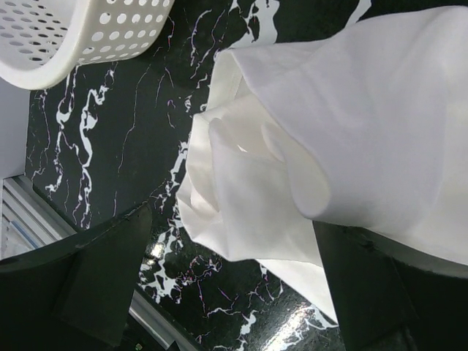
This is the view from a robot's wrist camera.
Q1. The white cloth at x=322, y=150 vs. the basket at x=49, y=36 — which is nearer the gripper?
A1. white cloth

